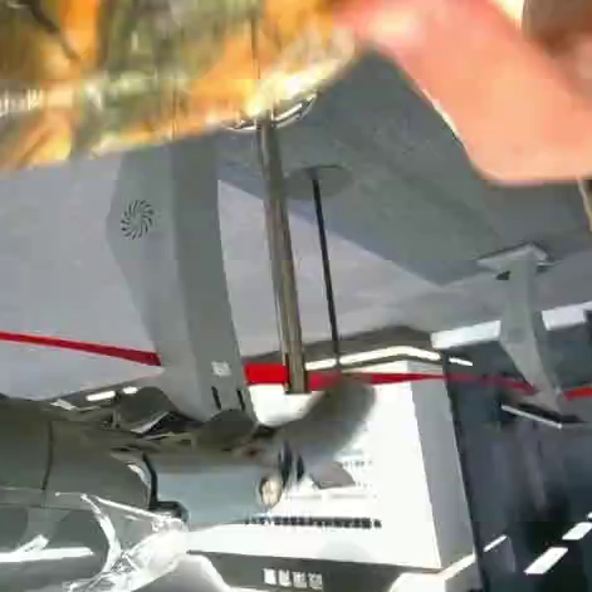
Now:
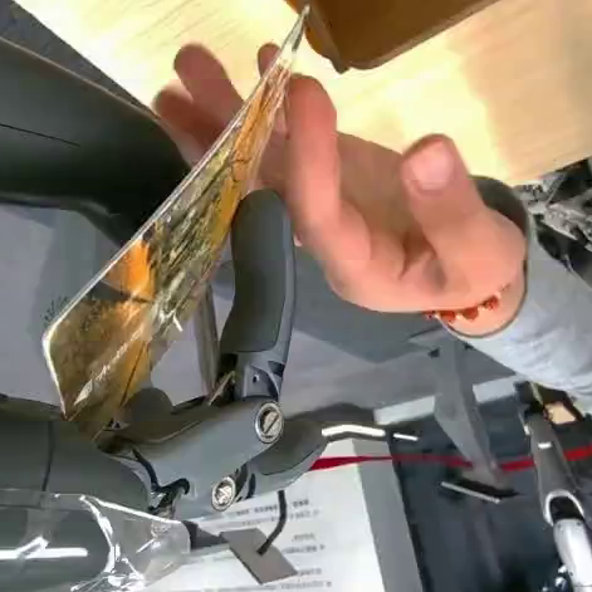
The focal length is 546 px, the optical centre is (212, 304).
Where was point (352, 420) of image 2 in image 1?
[408, 342]
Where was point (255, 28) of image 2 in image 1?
out of view
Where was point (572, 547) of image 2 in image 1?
out of view
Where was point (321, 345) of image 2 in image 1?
[384, 263]
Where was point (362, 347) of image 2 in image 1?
[427, 267]
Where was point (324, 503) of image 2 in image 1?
[375, 421]
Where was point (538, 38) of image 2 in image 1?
out of view
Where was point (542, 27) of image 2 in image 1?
out of view
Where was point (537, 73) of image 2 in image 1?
out of view
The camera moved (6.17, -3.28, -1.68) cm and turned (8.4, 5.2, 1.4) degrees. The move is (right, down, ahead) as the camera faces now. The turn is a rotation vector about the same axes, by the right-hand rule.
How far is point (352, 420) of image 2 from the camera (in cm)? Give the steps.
Same point in image 1: (408, 342)
Lens distortion: small
Without the rotation = (408, 342) rotated by (-8.4, -5.2, -1.4) degrees = (359, 417)
Disparity in x = 359 - 352 = 7 px, too small to triangulate
Estimated depth ~ 546.2 cm
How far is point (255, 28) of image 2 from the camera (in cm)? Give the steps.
Same point in image 1: out of view, so can't triangulate
Estimated depth ~ 31.0 cm
